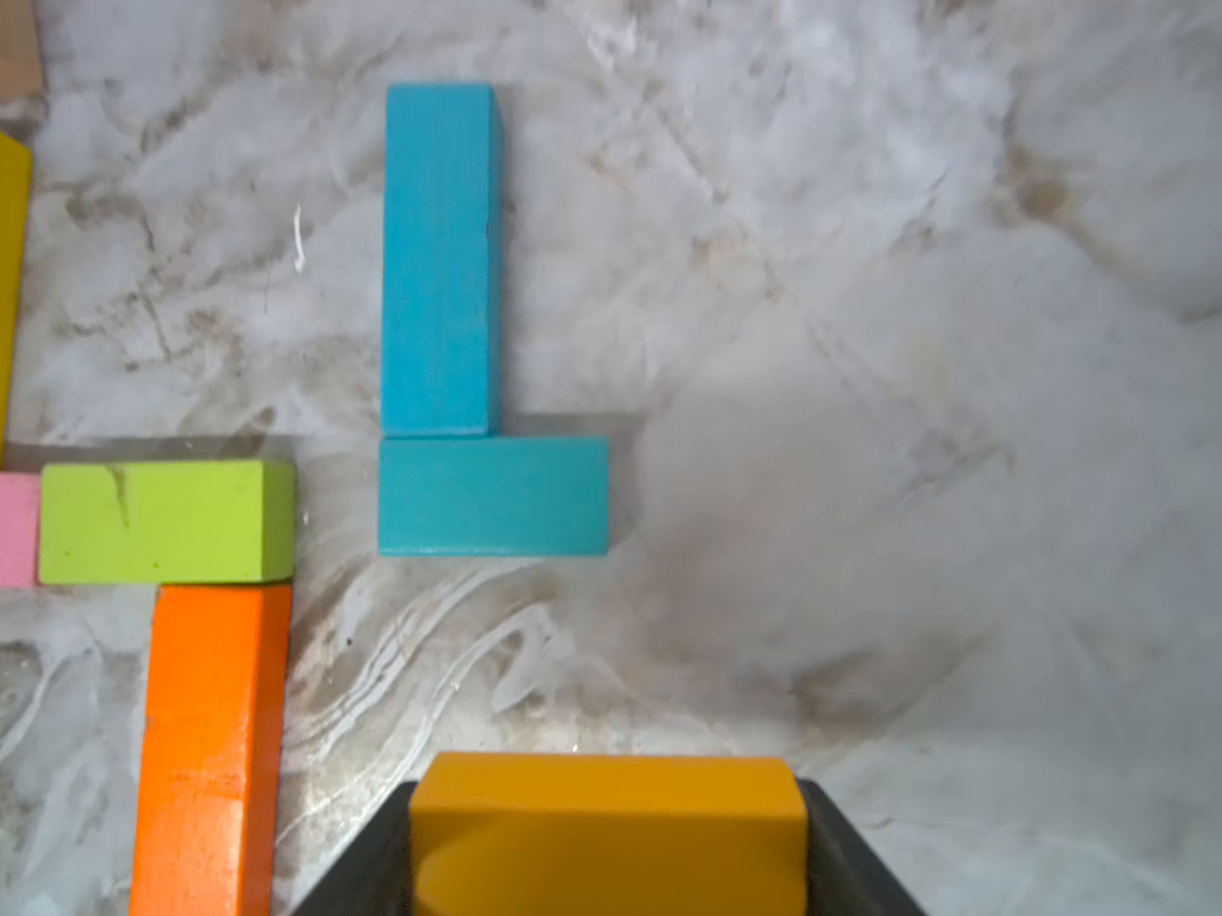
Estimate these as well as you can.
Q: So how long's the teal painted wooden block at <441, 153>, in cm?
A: I'd say 8.8 centimetres.
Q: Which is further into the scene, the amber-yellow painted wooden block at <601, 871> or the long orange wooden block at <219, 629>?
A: The long orange wooden block.
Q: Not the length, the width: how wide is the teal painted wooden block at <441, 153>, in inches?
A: Looks like 1.2 inches.
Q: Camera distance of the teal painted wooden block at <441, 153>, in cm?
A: The camera is 14.9 centimetres from the teal painted wooden block at <441, 153>.
